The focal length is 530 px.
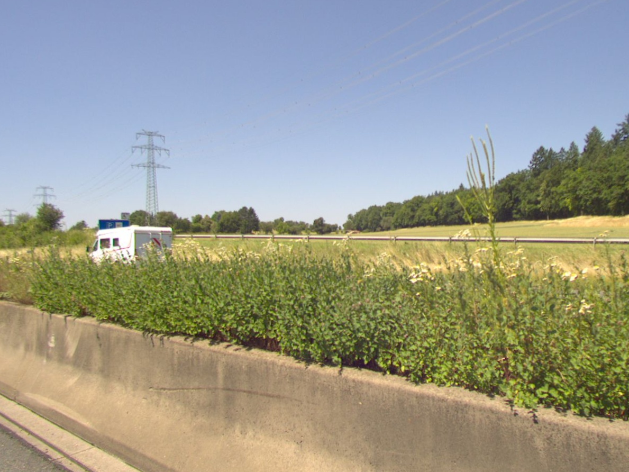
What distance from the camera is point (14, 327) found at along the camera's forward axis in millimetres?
5872

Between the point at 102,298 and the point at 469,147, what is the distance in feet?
11.0

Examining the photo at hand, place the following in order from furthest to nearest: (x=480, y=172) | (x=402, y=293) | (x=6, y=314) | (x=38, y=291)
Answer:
(x=6, y=314)
(x=38, y=291)
(x=402, y=293)
(x=480, y=172)

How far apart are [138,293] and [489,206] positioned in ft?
8.93

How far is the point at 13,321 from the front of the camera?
6004 mm

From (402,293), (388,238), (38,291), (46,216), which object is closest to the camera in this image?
(402,293)

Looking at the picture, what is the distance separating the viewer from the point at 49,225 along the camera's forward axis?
7157cm

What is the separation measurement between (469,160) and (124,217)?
171ft

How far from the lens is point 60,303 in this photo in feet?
17.2

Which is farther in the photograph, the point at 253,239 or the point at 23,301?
the point at 253,239

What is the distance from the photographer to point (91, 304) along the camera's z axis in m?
4.92

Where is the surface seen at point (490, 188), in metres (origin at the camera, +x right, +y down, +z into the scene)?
(1.03, -0.27, 2.99)

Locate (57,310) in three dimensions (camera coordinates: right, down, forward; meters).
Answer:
(-2.45, 0.70, 5.32)

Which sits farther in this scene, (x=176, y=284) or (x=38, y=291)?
(x=38, y=291)

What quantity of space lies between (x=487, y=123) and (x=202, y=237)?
4729 centimetres

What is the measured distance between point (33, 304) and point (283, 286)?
3605mm

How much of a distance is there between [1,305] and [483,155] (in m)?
5.87

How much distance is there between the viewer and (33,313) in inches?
221

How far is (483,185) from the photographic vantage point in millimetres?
3016

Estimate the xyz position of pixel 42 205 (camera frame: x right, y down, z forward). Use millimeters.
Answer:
(-34939, -3884, 71874)

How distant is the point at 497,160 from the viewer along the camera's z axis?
288cm

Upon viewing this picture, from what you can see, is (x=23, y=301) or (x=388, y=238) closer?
(x=23, y=301)

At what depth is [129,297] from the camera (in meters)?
4.43
